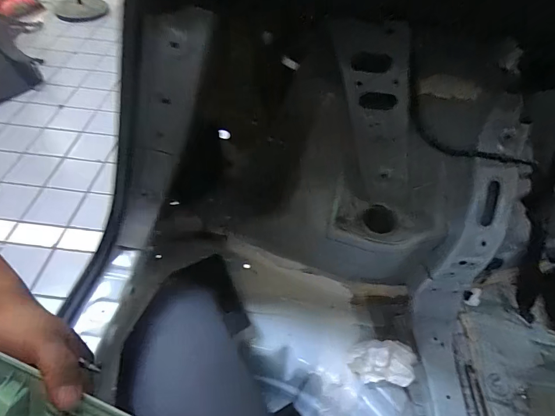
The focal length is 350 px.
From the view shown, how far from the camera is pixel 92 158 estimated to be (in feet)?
5.872

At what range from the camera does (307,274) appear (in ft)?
2.717

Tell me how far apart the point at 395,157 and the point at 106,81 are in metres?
2.191

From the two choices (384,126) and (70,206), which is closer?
(384,126)

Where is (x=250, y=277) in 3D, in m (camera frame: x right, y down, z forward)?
(-0.066, 0.170, 0.838)

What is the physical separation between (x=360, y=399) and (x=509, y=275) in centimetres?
55.3

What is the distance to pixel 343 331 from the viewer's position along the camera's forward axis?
2.546 feet

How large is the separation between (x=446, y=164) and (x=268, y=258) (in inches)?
17.32

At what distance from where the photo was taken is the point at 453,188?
2.176 ft

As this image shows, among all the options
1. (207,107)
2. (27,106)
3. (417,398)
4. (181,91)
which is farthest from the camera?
(27,106)

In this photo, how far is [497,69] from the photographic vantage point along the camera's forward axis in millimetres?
580

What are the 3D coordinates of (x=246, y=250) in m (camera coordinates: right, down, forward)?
(-0.079, 0.105, 0.856)

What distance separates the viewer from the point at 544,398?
0.733 metres

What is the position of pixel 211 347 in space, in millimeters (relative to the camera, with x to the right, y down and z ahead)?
(-142, 299, 733)

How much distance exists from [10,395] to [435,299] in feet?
2.398

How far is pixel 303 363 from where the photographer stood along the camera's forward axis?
73.6cm

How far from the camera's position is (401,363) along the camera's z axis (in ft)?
2.178

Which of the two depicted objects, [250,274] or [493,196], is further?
[250,274]

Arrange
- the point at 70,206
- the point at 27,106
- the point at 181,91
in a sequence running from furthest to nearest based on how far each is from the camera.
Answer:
1. the point at 27,106
2. the point at 70,206
3. the point at 181,91

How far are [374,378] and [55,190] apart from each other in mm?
1652

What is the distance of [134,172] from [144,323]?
0.313m

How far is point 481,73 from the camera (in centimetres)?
58.8

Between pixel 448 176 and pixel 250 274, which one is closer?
pixel 448 176
